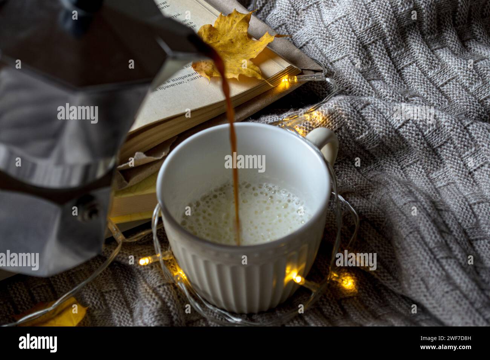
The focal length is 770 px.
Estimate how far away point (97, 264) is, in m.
0.476
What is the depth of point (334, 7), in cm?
53.9
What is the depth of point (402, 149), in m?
0.495
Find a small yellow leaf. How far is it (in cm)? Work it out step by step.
Position in the image: (232, 46)
Edge pixels: (199, 73), (267, 32)
Size in pixels = √((267 − 199)² + (73 − 32)²) = 79 px
True size ≈ 5.3 cm
Distance = focal length × true size / size in pixels = 770 × 5.3 / 79 = 51.7 cm
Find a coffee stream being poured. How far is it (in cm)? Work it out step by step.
Position in the image: (232, 133)
Edge pixels: (213, 49), (239, 243)
Size in pixels = √((239 − 213)² + (243 − 49)²) = 196 px
True size ≈ 10.2 cm
Distance = focal length × true size / size in pixels = 770 × 10.2 / 196 = 40.1 cm
